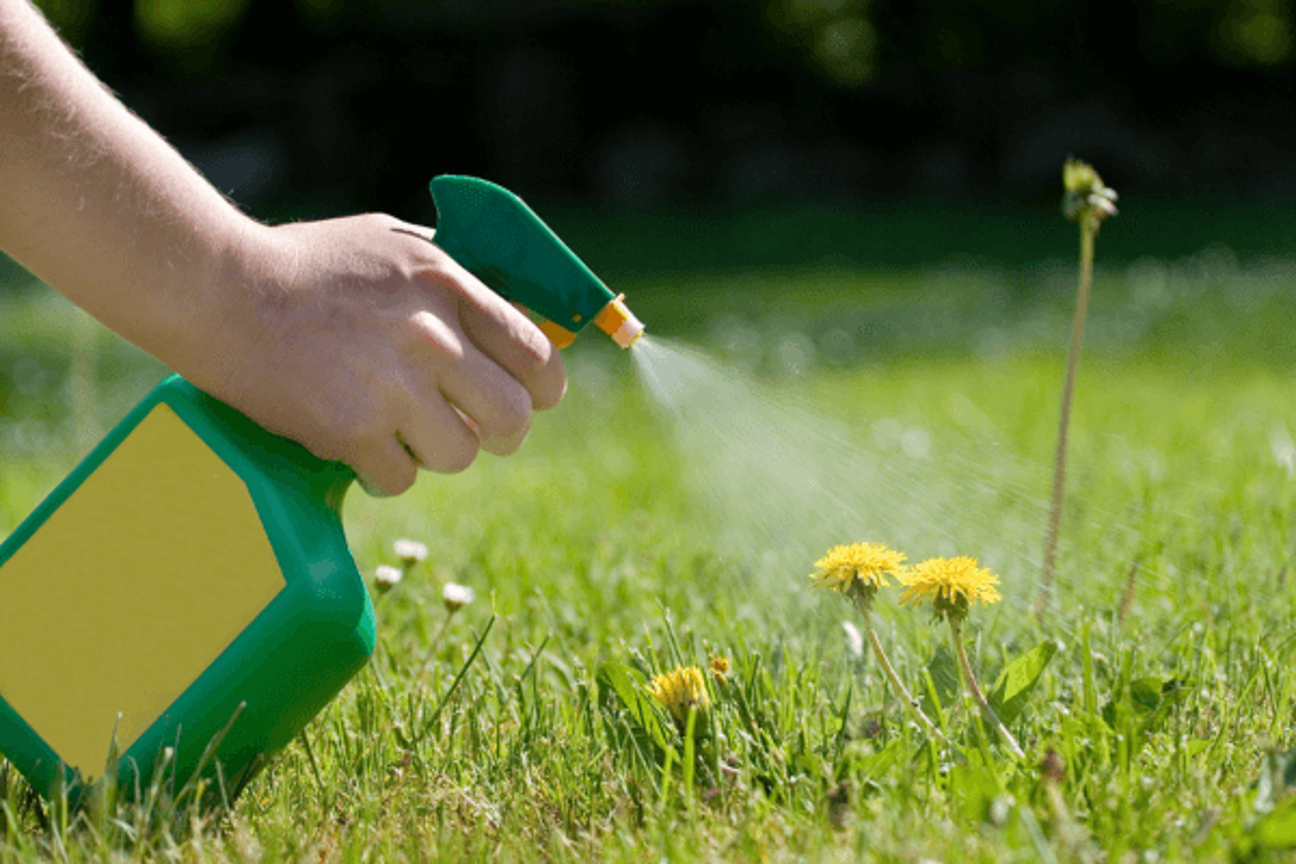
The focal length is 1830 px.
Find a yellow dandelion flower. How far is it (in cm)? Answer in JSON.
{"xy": [858, 567], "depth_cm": 64.6}
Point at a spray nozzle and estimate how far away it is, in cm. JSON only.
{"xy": [525, 260], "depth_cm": 68.8}
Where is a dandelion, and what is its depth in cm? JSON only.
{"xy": [1091, 217], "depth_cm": 73.4}
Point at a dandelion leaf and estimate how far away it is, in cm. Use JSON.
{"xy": [1020, 681], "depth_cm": 66.0}
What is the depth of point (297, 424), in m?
0.663
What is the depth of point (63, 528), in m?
0.684
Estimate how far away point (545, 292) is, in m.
0.691
